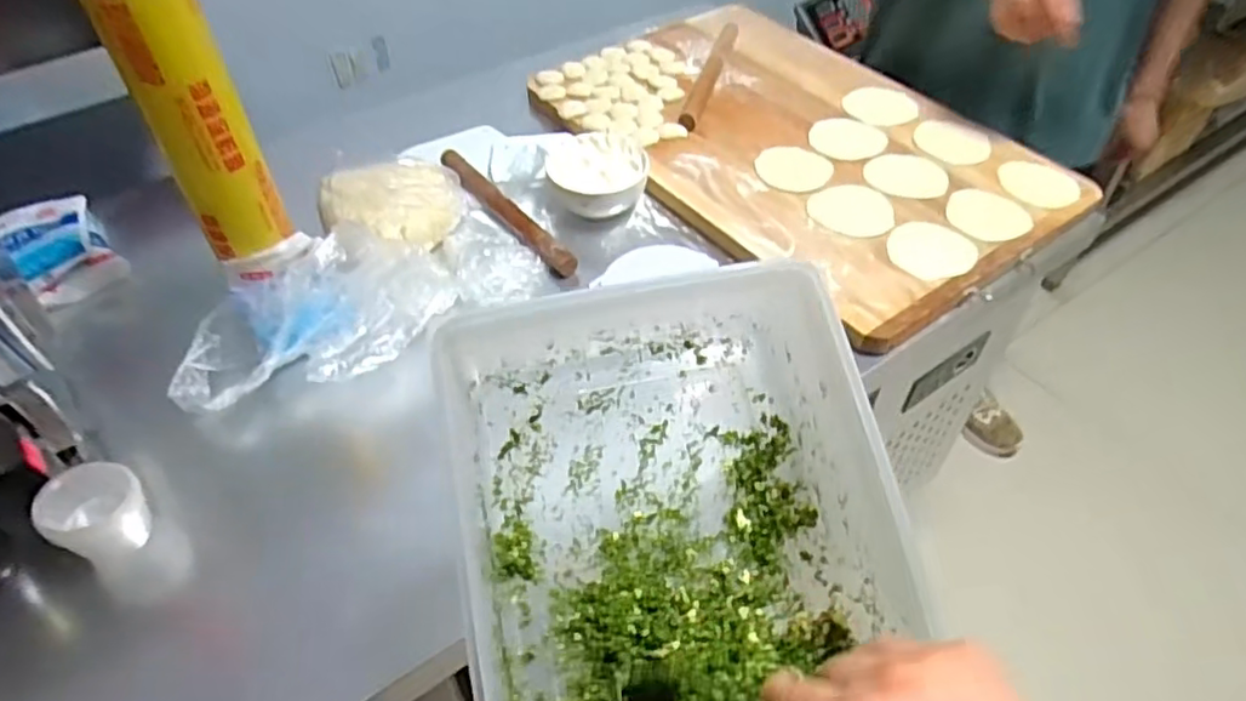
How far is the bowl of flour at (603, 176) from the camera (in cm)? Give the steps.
Edge pixels: (544, 171), (650, 171)
Actual span ~ 13.0 cm
Span in the image = 650 - 544 = 106 px
Focal length ~ 770 px
Distance from the camera = focal length * actual span / span in the image = 770 * 13.0 / 106 = 94.4 cm
